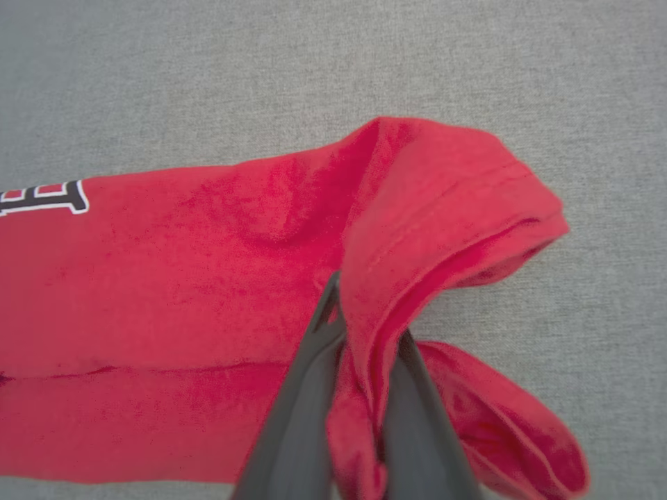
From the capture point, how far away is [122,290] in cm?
15.0

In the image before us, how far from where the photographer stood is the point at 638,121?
0.465ft

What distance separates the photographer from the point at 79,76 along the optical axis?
0.667 ft

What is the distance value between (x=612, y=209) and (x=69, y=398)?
24.3 centimetres

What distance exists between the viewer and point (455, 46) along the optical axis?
0.545 ft

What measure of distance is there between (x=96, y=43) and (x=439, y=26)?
20.7cm

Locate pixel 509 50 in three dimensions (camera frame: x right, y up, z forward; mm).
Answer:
(86, 97, 161)

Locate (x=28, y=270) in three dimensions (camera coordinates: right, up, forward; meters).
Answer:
(-0.143, -0.010, 0.160)

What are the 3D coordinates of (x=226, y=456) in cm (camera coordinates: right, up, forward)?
(-4.1, -8.0, 13.2)

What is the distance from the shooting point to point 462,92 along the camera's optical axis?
0.520 ft

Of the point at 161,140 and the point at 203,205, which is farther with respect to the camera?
the point at 161,140

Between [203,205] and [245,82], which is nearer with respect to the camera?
[203,205]

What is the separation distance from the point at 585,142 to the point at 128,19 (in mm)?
265

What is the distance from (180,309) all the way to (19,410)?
8.9cm

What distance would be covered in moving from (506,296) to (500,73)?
10.6 centimetres

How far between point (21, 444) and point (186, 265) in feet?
0.346

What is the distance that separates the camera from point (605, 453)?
118 mm

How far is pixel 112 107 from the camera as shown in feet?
0.622

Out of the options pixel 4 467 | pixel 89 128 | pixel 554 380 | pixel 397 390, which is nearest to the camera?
pixel 397 390

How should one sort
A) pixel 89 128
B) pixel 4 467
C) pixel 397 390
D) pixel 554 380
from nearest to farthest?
pixel 397 390 → pixel 554 380 → pixel 4 467 → pixel 89 128

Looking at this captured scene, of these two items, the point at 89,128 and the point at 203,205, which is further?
the point at 89,128

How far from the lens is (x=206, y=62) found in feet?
0.611

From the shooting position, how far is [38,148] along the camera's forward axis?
19.3 centimetres
